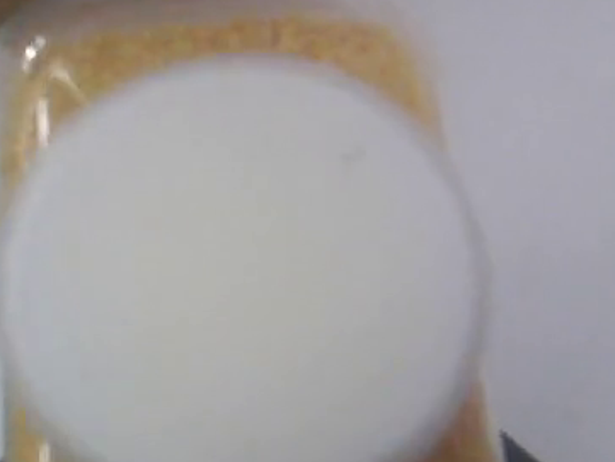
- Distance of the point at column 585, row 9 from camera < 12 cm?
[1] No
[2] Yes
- 1
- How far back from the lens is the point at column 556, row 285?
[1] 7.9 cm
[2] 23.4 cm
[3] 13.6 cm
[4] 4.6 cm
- 2
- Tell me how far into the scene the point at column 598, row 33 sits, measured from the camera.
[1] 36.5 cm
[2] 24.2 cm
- 2
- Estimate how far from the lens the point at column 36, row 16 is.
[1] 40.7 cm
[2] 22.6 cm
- 2
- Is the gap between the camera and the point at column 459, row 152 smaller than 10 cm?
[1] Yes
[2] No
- 2
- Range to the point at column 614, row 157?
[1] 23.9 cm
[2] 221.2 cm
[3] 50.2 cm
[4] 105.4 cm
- 1
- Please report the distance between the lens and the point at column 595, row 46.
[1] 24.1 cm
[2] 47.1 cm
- 1
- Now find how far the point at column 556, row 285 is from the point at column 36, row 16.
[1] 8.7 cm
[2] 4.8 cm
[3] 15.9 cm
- 3
